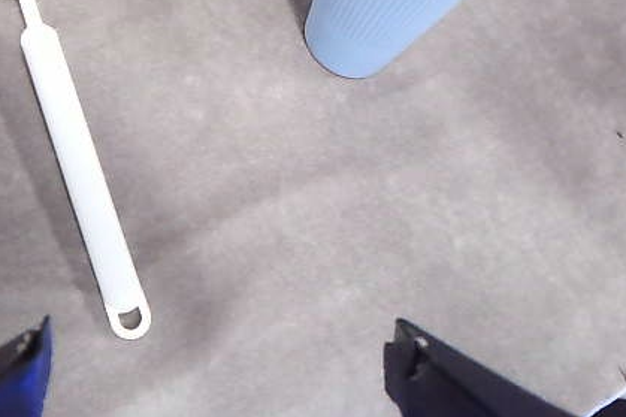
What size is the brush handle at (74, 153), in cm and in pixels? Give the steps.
Real size ≈ 16.9 cm
Edges: (31, 22), (137, 338)
Apparent size = √((137 - 31)² + (338 - 22)²) = 333 px
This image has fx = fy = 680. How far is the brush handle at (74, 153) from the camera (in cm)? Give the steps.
Depth = focal length · real size / apparent size = 680 · 16.9 / 333 = 34.5 cm
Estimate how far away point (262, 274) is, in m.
0.352
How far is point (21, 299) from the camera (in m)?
0.319
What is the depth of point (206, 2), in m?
0.414
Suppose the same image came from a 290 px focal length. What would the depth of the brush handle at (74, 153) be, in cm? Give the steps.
Depth = focal length · real size / apparent size = 290 · 16.9 / 333 = 14.7 cm
